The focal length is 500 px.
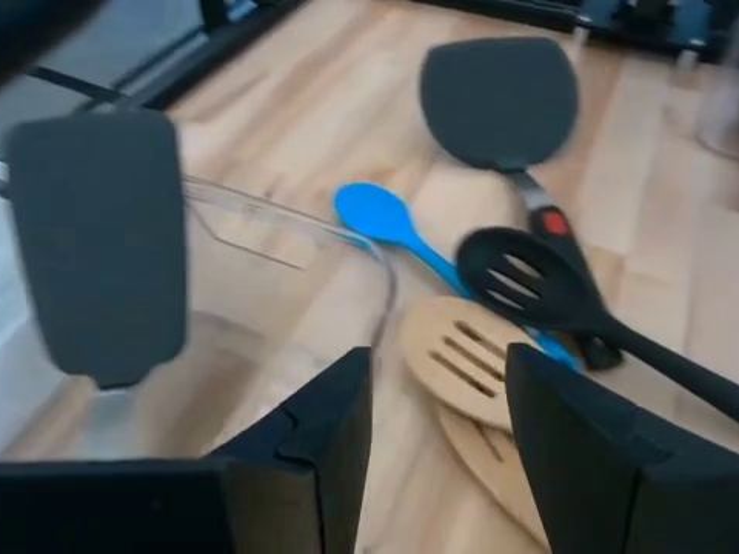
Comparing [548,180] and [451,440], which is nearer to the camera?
[451,440]

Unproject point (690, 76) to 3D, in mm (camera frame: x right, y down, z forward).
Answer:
(314, -196, 466)

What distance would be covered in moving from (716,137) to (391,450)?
380 mm

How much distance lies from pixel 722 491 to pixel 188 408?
0.907 ft

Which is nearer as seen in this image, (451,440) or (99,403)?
(99,403)

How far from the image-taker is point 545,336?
28.1 cm

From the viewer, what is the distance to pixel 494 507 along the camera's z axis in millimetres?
239

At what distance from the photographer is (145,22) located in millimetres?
2428

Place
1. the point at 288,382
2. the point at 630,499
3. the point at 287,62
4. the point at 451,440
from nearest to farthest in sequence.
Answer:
1. the point at 630,499
2. the point at 451,440
3. the point at 288,382
4. the point at 287,62

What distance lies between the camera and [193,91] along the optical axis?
0.478 metres

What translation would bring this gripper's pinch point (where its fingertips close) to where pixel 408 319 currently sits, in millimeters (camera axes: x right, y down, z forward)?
(7, 5, 185)

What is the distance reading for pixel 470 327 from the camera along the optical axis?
0.930 feet

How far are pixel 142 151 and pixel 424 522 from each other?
0.218m

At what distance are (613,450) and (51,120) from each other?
26.0 centimetres

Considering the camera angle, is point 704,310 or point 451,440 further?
point 704,310

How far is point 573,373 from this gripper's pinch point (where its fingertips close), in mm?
30

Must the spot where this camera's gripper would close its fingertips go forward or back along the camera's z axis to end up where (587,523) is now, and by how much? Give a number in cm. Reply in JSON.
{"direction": "back", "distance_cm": 3.9}

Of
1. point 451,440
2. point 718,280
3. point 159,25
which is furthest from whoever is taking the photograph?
point 159,25

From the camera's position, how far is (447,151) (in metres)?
0.409

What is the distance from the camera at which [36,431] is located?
27.5 centimetres

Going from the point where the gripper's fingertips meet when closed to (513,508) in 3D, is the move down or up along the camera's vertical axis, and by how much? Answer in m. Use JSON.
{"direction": "down", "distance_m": 0.091}

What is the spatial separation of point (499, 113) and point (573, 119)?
6.1cm

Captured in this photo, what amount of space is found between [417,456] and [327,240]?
6.38 inches

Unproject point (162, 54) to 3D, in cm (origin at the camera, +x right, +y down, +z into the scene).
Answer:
(-90.4, -97.6, 223.8)

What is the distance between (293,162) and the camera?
16.05 inches

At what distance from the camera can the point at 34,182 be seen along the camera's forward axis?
231mm

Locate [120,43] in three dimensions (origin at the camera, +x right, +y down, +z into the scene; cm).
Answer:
(-111.5, -105.1, 230.7)
